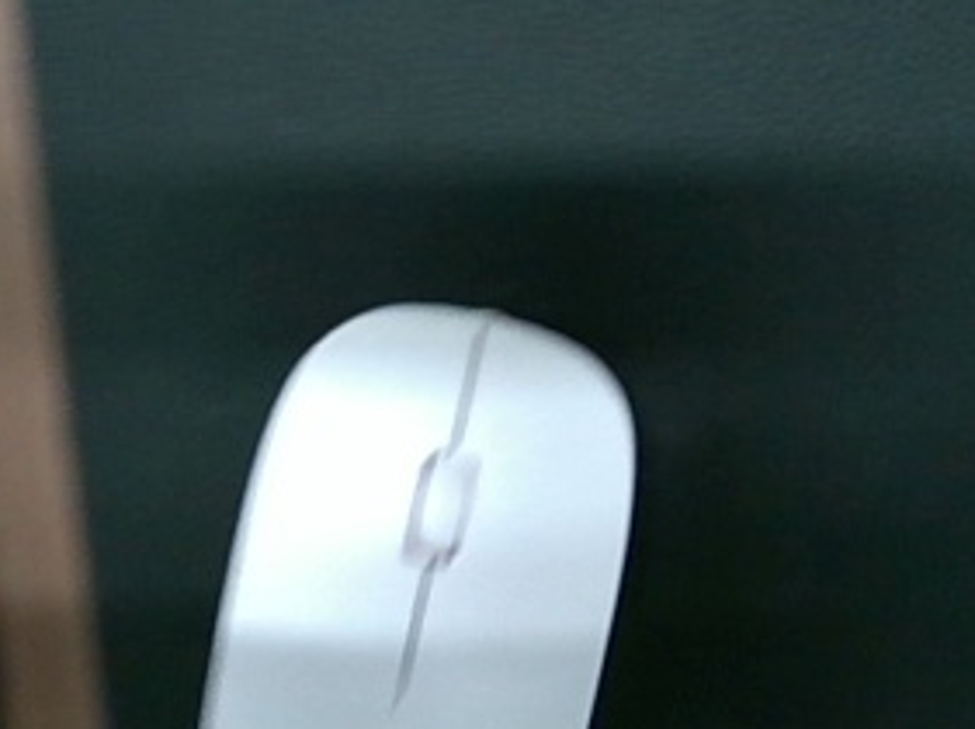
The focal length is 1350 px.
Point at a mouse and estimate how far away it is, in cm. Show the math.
Location: (438, 498)
Edge pixels: (224, 598), (597, 678)
Size in pixels = √((597 − 224)² + (678 − 598)²) = 381 px
True size ≈ 6.2 cm
Distance from the camera = focal length × true size / size in pixels = 1350 × 6.2 / 381 = 22.0 cm
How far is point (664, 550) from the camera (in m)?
0.219
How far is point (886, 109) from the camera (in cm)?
20.4
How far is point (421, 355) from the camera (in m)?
0.214
